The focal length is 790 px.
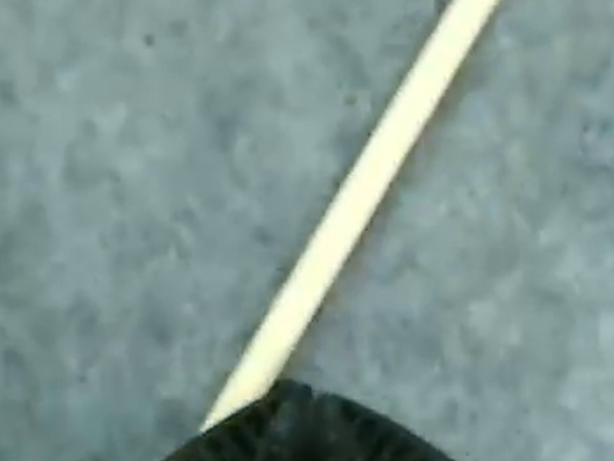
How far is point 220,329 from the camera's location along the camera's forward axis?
144 mm

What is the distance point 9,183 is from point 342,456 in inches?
3.17

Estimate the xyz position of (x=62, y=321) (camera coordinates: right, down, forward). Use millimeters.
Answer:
(-44, 17, 148)

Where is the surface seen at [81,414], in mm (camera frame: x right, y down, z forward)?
(-41, 33, 147)

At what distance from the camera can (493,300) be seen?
0.136m

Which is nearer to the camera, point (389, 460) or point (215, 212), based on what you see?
point (389, 460)

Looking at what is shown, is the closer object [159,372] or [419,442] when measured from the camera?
[419,442]

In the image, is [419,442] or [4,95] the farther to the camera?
[4,95]

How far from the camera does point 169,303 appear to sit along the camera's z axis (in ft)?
0.477

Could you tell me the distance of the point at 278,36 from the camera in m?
0.144

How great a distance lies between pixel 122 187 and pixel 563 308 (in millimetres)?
81

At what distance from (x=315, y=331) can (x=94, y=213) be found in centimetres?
4.5

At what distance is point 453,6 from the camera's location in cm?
13.6

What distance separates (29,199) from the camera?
0.489 ft

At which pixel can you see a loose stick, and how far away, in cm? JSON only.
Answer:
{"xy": [398, 129], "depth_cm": 13.6}

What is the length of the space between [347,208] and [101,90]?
50 millimetres

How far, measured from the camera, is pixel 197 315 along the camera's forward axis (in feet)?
0.475

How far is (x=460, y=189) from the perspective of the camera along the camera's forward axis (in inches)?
5.39
